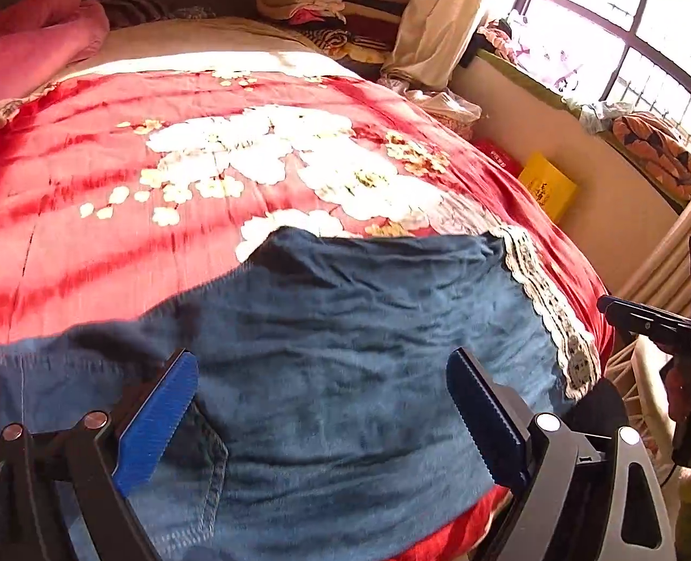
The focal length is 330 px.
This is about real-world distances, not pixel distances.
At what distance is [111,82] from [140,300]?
46.2 cm

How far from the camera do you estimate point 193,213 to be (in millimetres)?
251

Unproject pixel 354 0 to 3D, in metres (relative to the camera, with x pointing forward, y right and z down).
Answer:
(1.335, 0.084, -1.519)

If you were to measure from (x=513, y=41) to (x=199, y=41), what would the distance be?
180.9 cm

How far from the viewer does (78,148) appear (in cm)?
25.4

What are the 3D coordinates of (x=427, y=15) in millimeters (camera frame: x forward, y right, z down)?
(1352, 485, -1431)

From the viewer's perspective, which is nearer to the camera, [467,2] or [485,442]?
[485,442]

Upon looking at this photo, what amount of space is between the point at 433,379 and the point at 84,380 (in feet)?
0.68

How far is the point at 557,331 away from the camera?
0.28 metres

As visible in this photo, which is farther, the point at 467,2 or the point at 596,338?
the point at 467,2

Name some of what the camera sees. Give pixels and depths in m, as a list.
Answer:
- pants (321, 351): 0.197 m

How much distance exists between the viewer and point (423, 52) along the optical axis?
1.44 metres

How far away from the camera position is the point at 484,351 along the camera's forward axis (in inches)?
9.35

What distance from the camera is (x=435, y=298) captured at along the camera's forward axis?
251 millimetres

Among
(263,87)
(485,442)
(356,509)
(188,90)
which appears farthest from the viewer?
(263,87)

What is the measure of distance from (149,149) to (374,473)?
35.6cm

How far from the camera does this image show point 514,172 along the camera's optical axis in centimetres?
149.0

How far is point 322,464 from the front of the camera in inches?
6.18
